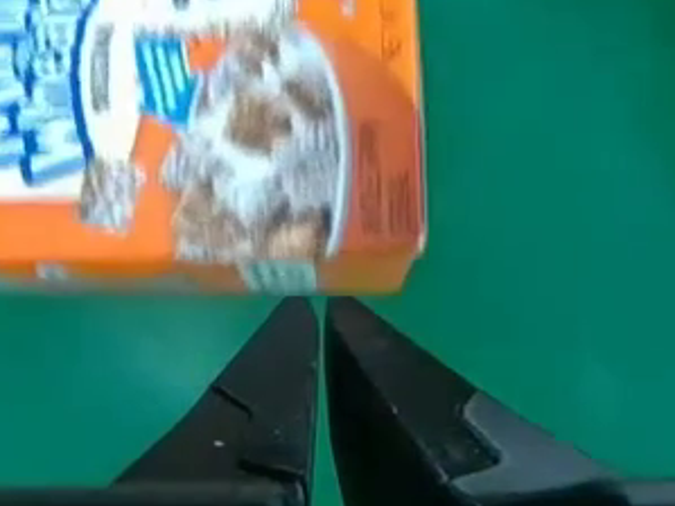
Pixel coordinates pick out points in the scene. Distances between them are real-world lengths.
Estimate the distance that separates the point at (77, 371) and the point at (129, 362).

1.2 cm

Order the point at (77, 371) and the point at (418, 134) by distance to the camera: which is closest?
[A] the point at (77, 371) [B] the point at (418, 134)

B

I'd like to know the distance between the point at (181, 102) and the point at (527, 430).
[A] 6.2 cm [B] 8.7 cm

B

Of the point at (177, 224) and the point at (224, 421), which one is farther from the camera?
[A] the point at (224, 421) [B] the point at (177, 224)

B

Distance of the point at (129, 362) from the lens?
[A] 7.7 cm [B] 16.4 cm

B

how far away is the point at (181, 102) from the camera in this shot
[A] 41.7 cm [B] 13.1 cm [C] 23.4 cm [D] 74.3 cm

B

